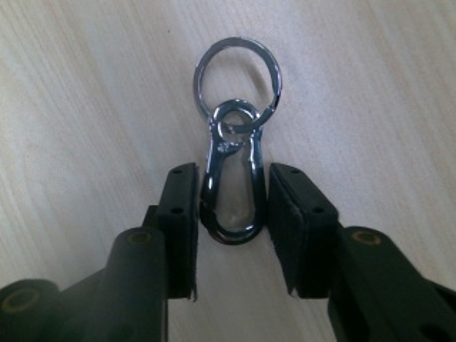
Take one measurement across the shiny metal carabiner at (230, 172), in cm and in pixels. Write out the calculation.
Real size ~ 1.7 cm
Endpoints: (205, 172), (262, 172)
Size in the image = 262 - 205 = 57 px
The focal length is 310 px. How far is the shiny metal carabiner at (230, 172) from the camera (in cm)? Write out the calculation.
Distance from the camera = focal length * real size / size in the image = 310 * 1.7 / 57 = 9.2 cm
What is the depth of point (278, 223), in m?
0.09
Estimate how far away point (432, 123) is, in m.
0.10
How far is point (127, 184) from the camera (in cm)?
11.6
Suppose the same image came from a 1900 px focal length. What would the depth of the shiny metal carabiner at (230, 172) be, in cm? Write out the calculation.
Distance from the camera = focal length * real size / size in the image = 1900 * 1.7 / 57 = 56.7 cm
